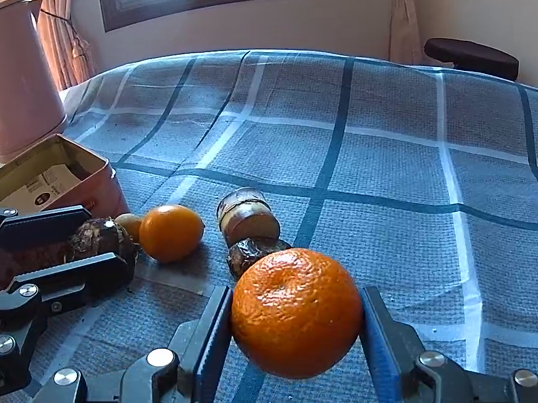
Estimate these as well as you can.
The large orange near 296,303 — how wide is it in reality? [cm] Round it.
4
Say the depth of the large orange near 296,303. [cm] Round it.
10
How far into the scene is the pink kettle, counting from the camera? [cm] Round it.
34
Distance between the pink kettle near 34,101 and the large orange near 296,303 please
[cm] Round it.
48
